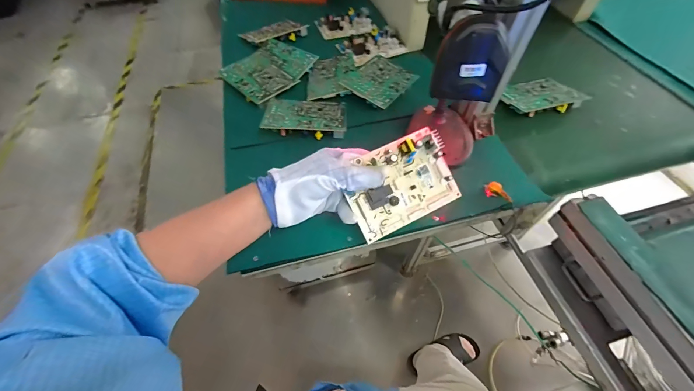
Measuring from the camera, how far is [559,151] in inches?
19.43

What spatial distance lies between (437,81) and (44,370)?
1.322ft

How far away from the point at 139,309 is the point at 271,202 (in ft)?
0.483

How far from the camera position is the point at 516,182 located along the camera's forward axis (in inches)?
18.00

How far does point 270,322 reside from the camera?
110.1 centimetres

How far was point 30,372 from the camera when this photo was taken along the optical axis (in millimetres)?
168

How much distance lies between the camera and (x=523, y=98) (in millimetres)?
535

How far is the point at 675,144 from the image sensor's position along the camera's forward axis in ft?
1.640

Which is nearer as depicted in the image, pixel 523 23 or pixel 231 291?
pixel 523 23

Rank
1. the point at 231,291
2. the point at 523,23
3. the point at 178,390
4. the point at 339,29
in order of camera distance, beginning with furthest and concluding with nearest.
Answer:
the point at 231,291 → the point at 339,29 → the point at 523,23 → the point at 178,390

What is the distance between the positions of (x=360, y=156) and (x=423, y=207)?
10.1cm

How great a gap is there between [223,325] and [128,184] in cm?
85.4

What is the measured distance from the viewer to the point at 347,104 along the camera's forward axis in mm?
539

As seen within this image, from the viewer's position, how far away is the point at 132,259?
10.27 inches

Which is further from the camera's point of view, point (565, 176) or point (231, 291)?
point (231, 291)

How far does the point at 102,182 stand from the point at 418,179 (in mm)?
1593

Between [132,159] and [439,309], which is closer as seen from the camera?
[439,309]

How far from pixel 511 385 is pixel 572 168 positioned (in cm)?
84.1

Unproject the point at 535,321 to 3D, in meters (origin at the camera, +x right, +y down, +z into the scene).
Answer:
(0.620, 0.415, 0.969)

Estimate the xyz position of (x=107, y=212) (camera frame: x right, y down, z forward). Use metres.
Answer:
(-1.111, 0.078, 1.369)

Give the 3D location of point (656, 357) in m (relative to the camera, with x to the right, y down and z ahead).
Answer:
(0.354, 0.185, 0.337)

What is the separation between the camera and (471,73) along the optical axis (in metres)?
0.322

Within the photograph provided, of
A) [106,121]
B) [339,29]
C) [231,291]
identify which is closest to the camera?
[339,29]
